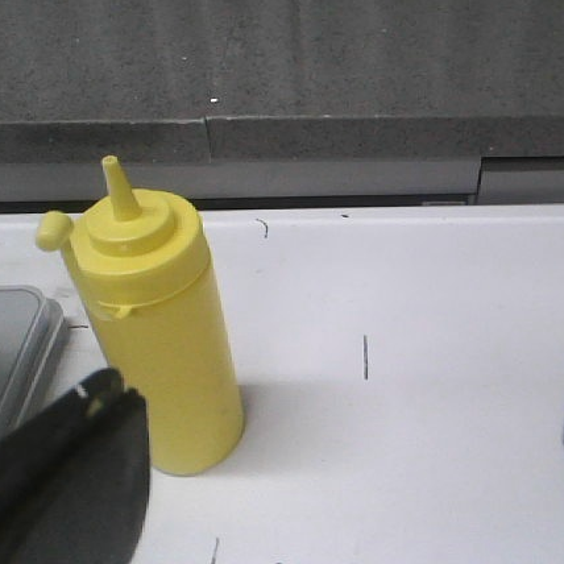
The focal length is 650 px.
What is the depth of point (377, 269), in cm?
51.0
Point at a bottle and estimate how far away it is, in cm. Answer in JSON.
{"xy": [136, 254], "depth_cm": 28.0}
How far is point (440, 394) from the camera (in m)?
0.419
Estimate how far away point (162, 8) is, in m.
0.683
